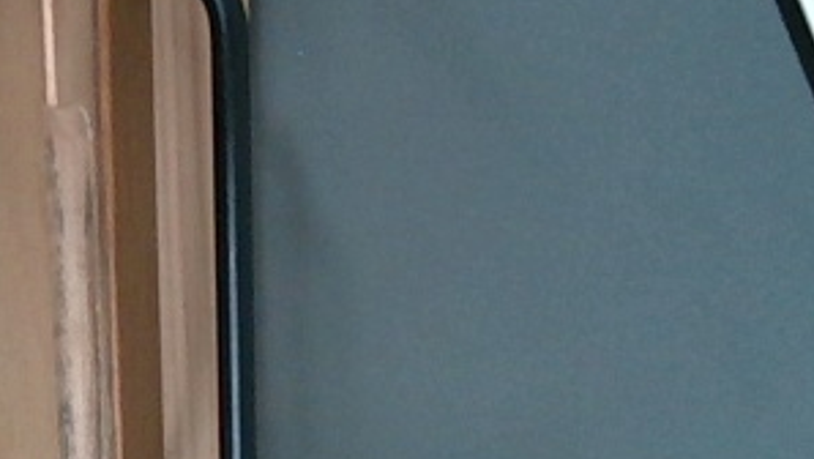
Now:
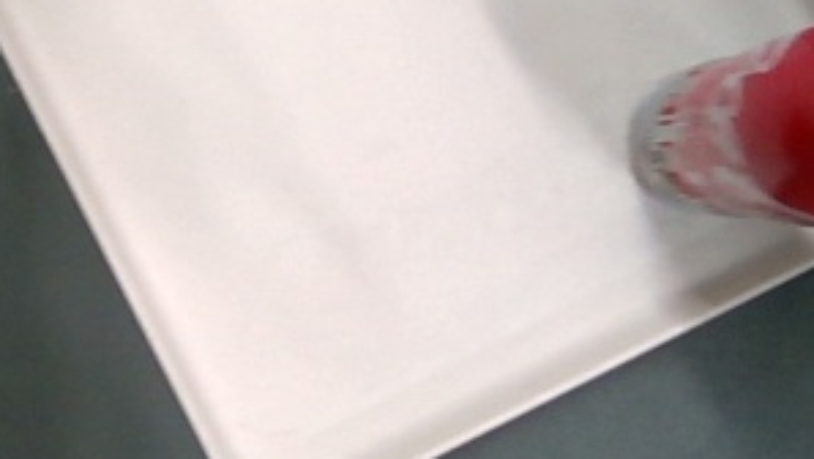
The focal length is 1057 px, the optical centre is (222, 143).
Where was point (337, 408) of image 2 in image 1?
out of view
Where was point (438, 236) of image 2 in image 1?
out of view
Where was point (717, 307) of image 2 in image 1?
out of view
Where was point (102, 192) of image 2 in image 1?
out of view
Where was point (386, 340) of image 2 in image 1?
out of view
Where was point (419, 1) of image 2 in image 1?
out of view
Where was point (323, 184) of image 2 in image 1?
out of view
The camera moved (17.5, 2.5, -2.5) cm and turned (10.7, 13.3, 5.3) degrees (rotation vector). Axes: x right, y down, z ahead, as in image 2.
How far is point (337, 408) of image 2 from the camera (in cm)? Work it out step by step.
In image 1: out of view, so can't triangulate
Depth ~ 39.1 cm
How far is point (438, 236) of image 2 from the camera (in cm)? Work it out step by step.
In image 1: out of view, so can't triangulate
Depth ~ 38.9 cm
